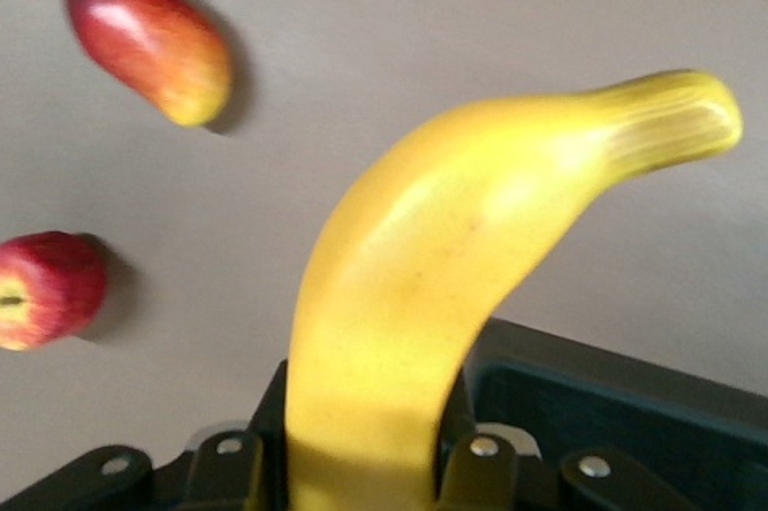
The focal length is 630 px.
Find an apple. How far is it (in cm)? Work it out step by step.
Pixel: (31, 287)
Endpoints: (16, 237), (54, 340)
Size in the image = sqrt((54 - 16)**2 + (340 - 237)**2) = 110 px
True size ~ 6.5 cm
Depth = focal length * true size / size in the image = 630 * 6.5 / 110 = 37.2 cm
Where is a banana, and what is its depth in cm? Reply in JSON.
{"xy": [438, 256], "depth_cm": 11.8}
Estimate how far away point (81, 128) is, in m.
0.414
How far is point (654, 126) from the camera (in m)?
0.120
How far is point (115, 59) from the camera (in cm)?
35.8
